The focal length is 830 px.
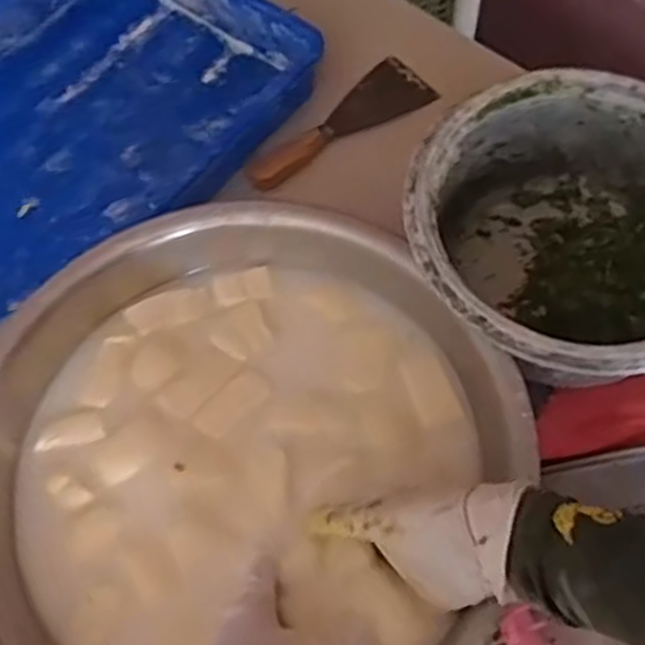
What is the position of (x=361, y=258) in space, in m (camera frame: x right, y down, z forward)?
(0.031, -0.051, 0.660)

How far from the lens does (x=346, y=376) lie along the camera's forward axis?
0.616 metres

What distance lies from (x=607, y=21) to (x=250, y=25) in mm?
879

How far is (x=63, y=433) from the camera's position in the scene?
0.618 metres

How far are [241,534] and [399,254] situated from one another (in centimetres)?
22.9

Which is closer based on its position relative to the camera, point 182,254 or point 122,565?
point 122,565

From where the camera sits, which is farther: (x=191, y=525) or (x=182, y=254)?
(x=182, y=254)

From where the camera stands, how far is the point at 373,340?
62.6 cm

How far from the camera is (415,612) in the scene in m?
0.517

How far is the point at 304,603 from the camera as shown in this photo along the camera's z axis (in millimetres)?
532

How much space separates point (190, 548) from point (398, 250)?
25.8 centimetres

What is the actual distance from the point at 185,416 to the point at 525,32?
48.81 inches

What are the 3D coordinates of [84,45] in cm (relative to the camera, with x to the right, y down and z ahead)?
(-24.5, -28.7, 87.1)

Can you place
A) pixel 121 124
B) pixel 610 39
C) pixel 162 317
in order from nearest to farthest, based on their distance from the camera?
pixel 162 317 → pixel 121 124 → pixel 610 39

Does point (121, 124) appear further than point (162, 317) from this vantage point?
Yes

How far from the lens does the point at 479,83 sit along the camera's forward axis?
0.869 metres

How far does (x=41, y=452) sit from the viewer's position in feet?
2.022

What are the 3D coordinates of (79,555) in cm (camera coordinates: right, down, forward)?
(-16.8, 16.1, 58.6)

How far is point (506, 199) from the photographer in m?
0.748

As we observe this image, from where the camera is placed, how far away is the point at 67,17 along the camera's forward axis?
2.913 ft

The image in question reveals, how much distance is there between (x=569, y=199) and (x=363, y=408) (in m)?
0.305

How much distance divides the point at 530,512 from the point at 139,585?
289 millimetres

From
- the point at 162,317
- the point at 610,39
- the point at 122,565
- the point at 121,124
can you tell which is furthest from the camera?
the point at 610,39
